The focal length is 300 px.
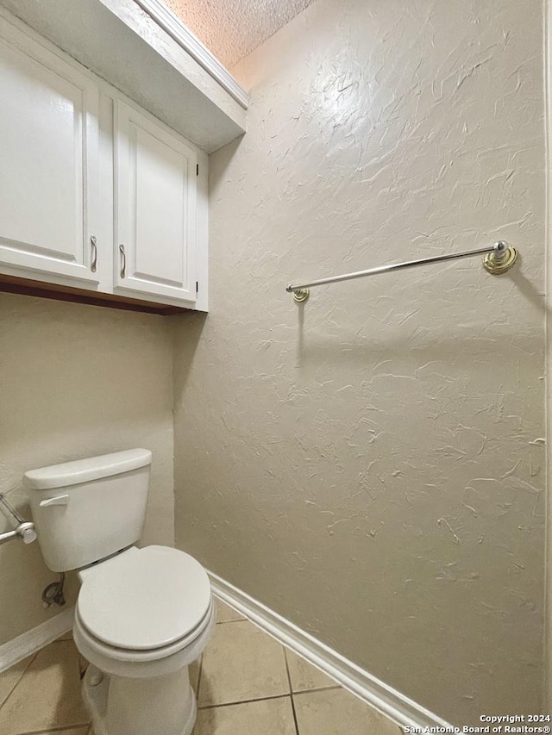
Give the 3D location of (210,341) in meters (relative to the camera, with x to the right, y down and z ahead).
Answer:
(-0.30, -0.12, 1.38)

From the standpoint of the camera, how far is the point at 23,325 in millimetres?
1100

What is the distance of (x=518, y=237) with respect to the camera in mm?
717

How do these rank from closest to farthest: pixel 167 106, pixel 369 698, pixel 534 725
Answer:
1. pixel 534 725
2. pixel 369 698
3. pixel 167 106

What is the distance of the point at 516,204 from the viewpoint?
28.4 inches

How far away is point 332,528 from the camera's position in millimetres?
1022

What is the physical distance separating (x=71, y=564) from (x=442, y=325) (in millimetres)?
1401

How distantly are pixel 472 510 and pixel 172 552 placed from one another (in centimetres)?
94

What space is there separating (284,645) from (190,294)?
143cm

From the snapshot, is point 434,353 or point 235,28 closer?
point 434,353

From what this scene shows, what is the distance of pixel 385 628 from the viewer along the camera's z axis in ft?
3.02

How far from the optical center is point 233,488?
1303mm

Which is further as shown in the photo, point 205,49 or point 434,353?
point 205,49

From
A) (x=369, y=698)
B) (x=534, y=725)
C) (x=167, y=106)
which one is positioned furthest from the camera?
(x=167, y=106)

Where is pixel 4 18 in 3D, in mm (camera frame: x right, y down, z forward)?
(-746, -960, 829)

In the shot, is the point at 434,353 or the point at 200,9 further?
the point at 200,9

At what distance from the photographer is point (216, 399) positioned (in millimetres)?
1365

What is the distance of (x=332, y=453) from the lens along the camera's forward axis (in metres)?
1.02

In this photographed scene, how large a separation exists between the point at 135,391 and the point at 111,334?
0.92 feet

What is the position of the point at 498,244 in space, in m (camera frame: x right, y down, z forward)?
(0.51, -0.28, 0.70)

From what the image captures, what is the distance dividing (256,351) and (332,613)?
964mm

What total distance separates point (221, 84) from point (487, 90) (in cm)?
92

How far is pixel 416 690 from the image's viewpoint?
0.88m
